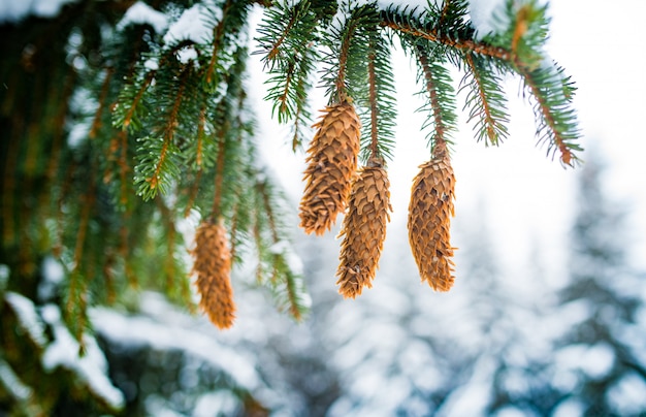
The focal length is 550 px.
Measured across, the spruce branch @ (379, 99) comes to 3 cm.
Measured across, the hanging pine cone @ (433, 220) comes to 3 cm.
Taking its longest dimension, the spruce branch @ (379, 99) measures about 12 cm.
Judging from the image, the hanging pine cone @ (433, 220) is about 12 cm long.
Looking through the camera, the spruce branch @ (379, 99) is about 49 cm away.
